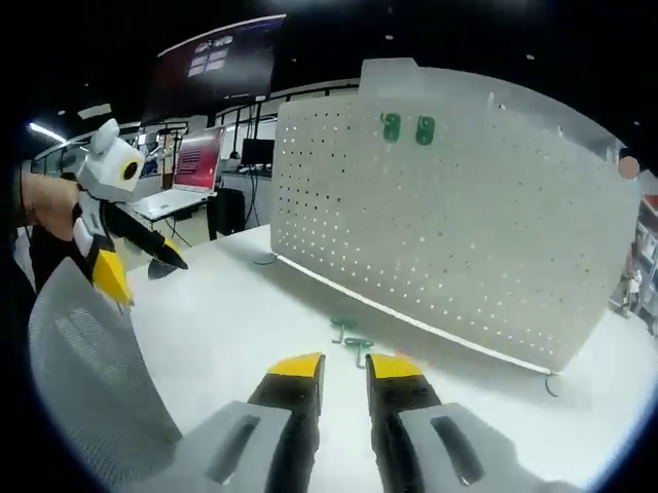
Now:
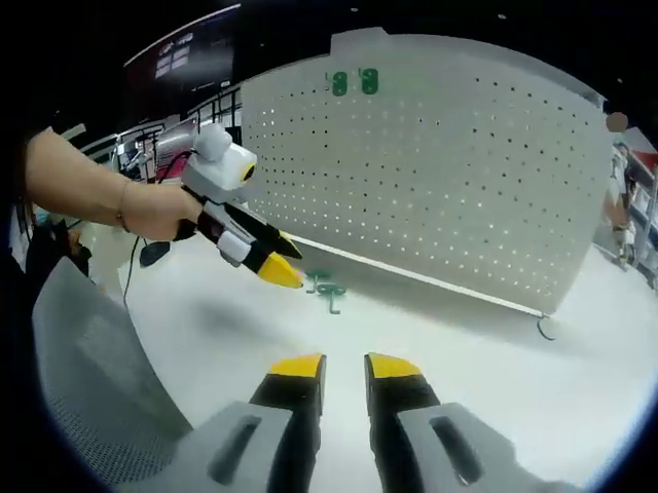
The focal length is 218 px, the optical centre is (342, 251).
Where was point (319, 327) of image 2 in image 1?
[342, 379]
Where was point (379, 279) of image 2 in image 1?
[401, 332]
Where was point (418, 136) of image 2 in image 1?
[464, 198]
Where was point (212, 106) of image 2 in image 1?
[237, 113]
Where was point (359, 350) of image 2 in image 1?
hidden
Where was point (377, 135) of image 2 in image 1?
[423, 189]
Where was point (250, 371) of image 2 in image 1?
hidden
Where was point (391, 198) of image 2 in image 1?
[425, 256]
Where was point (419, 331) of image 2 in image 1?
[437, 387]
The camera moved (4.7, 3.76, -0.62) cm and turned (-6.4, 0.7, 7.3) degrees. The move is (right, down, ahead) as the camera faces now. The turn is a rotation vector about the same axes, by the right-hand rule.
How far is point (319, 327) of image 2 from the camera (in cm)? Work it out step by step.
Same point in image 1: (342, 379)
Lens distortion: too large to triangulate
Estimated depth: about 27.2 cm
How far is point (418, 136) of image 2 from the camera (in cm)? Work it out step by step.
Same point in image 1: (464, 198)
Lens distortion: too large to triangulate
Estimated depth: about 25.9 cm
